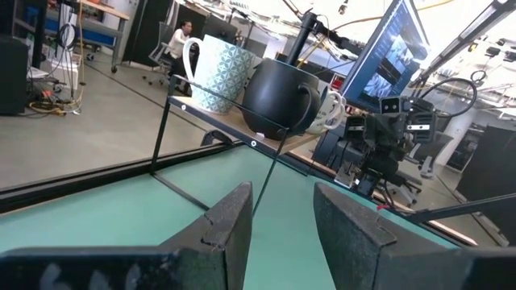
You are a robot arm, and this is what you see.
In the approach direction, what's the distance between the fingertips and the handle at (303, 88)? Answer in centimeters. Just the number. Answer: 26.1
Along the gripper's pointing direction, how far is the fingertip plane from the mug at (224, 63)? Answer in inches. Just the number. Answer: 11.7
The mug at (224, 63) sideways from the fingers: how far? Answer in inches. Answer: 2.5 left
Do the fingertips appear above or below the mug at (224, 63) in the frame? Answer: below
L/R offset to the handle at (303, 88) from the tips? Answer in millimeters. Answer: 47 right
